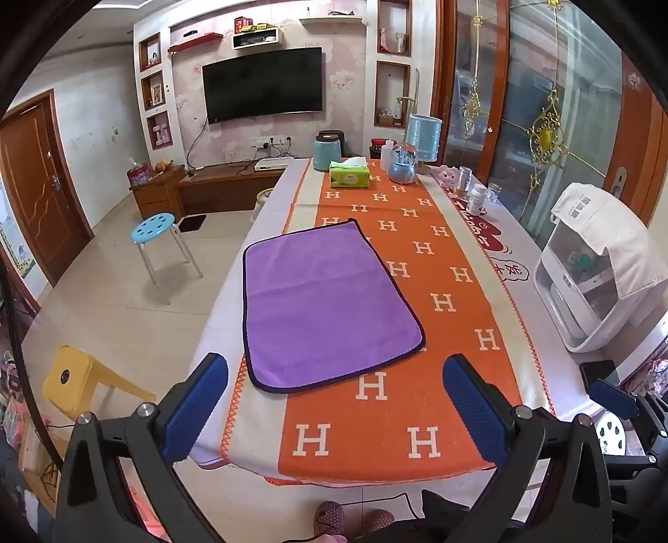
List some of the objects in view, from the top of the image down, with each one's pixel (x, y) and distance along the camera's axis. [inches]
- black flat-screen television: [286, 81], 65.6 in
- blue table lamp: [423, 132], 32.8 in
- white plastic bottle: [386, 149], 35.4 in
- teal cylindrical container: [327, 149], 34.5 in
- green tissue box: [342, 175], 31.3 in
- wooden tv cabinet: [224, 188], 80.9 in
- white plastic bottle: [476, 195], 27.1 in
- blue round stool: [153, 227], 47.7 in
- purple cloth: [321, 307], 17.6 in

